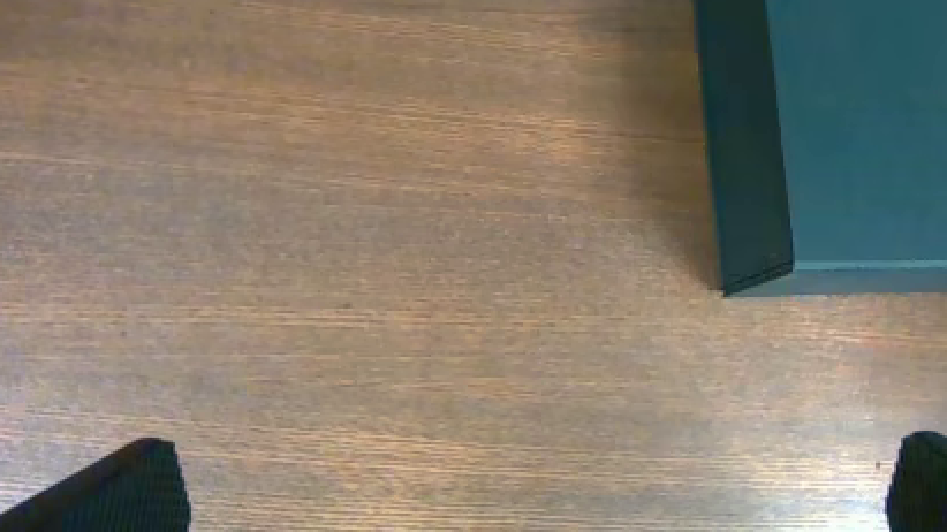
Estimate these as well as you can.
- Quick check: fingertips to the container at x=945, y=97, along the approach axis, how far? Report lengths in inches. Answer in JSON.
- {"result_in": 10.5}
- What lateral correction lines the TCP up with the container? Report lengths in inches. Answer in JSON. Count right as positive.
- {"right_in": 7.4}
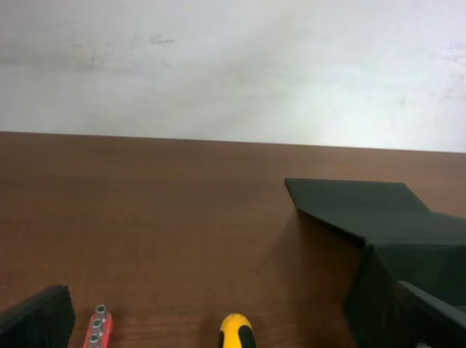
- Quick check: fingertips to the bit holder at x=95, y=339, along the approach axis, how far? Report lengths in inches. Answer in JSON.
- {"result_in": 3.9}
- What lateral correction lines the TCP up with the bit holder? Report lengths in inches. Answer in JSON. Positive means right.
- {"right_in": -4.0}
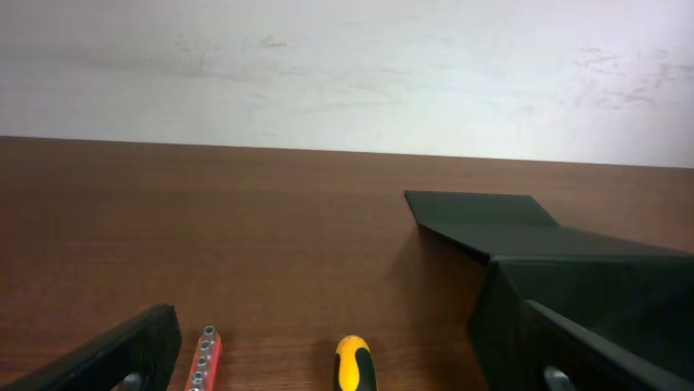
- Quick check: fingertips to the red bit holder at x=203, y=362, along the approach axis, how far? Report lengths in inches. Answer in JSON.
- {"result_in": 3.9}
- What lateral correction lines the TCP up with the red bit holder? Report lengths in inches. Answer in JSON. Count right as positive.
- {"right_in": -4.0}
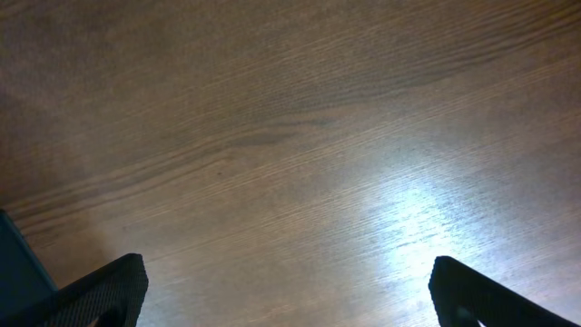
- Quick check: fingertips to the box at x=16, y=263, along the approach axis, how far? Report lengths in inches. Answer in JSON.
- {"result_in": 5.5}
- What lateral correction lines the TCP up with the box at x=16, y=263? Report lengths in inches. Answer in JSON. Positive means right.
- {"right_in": -10.2}
